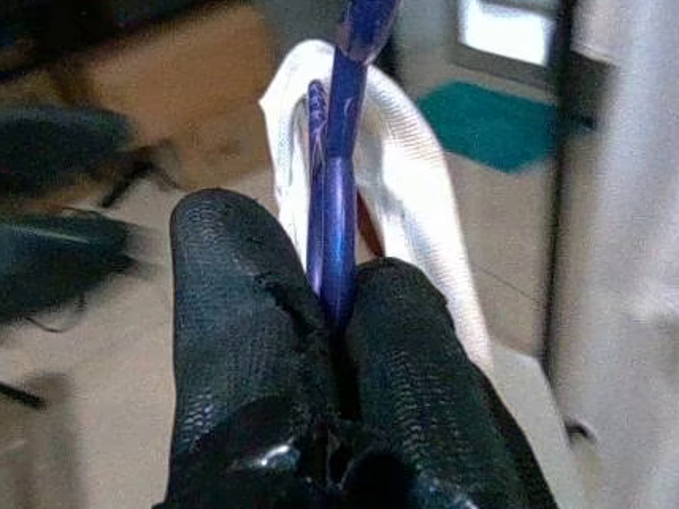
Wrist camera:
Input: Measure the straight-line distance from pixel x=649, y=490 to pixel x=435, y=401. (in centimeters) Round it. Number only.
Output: 77
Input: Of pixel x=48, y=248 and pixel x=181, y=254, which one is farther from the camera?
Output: pixel x=48, y=248
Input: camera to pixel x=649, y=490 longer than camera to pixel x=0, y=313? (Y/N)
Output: Y
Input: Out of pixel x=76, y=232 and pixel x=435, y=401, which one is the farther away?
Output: pixel x=76, y=232
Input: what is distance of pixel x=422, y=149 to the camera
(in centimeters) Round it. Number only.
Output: 13
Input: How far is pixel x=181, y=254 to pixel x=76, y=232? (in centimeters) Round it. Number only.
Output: 7
